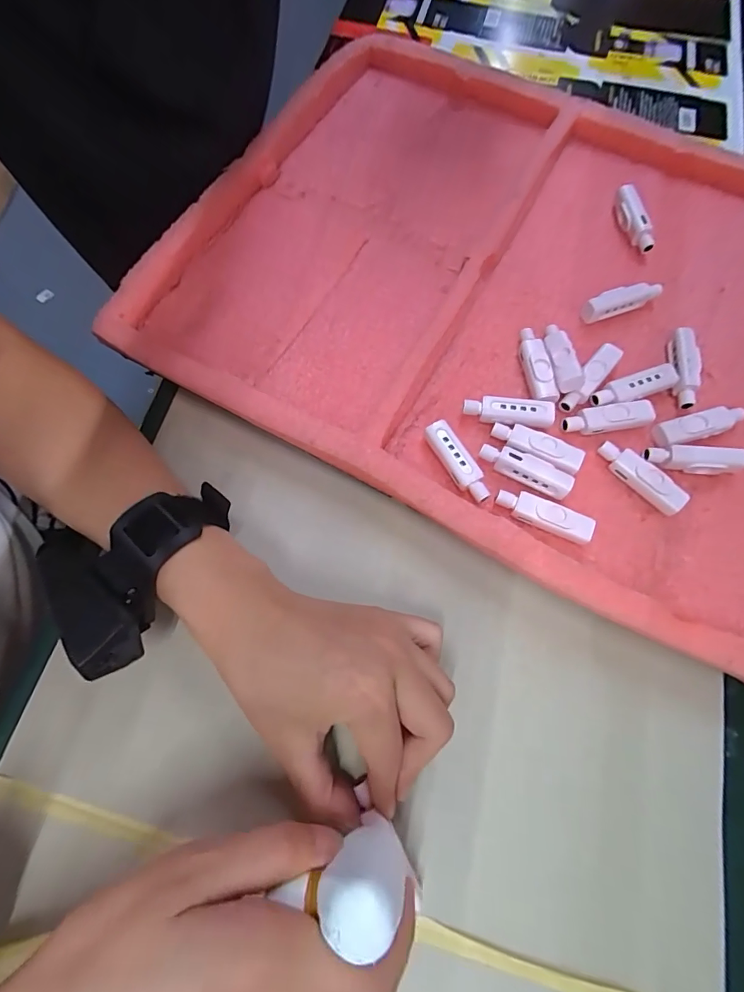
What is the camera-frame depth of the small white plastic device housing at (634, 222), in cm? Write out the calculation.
Edge pixels: (619, 187), (648, 252)
Physical size across the line of sight ≈ 5.4 cm
Apparent size = √((648 - 619)² + (252 - 187)²) = 71 px
Focal length ≈ 450 px
Distance from the camera = focal length · physical size / apparent size = 450 · 5.4 / 71 = 34.2 cm
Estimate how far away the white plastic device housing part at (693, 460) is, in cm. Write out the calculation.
Edge pixels: (643, 456), (743, 462)
Physical size across the line of sight ≈ 6.2 cm
Apparent size = √((743 - 643)² + (462 - 456)²) = 100 px
Distance from the camera = focal length · physical size / apparent size = 450 · 6.2 / 100 = 27.9 cm
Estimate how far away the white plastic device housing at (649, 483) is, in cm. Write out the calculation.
Edge pixels: (602, 445), (682, 509)
Physical size across the line of sight ≈ 6.3 cm
Apparent size = √((682 - 602)² + (509 - 445)²) = 102 px
Distance from the camera = focal length · physical size / apparent size = 450 · 6.3 / 102 = 27.8 cm
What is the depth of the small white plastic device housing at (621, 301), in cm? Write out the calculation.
Edge pixels: (580, 314), (662, 287)
Physical size across the line of sight ≈ 6.1 cm
Apparent size = √((662 - 580)² + (314 - 287)²) = 86 px
Distance from the camera = focal length · physical size / apparent size = 450 · 6.1 / 86 = 31.9 cm
